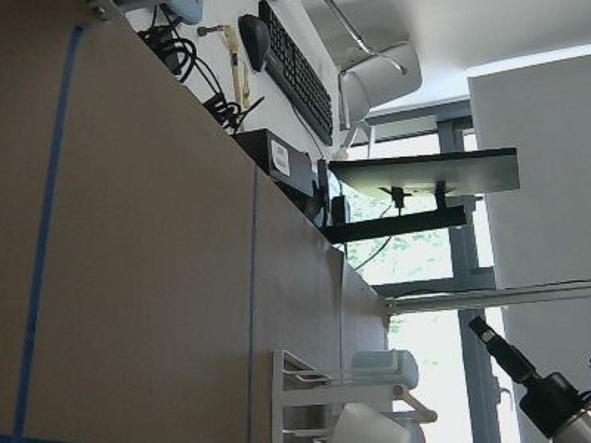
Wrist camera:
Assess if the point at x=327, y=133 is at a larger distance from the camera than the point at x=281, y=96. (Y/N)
Y
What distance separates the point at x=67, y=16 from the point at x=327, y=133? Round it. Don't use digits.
One hundred thirteen centimetres
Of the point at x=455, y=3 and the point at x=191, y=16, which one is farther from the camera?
The point at x=455, y=3
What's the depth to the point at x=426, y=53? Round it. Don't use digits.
Two hundred eighty-five centimetres
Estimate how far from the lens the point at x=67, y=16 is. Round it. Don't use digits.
Fifty-eight centimetres
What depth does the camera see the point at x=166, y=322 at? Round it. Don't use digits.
Sixty-eight centimetres
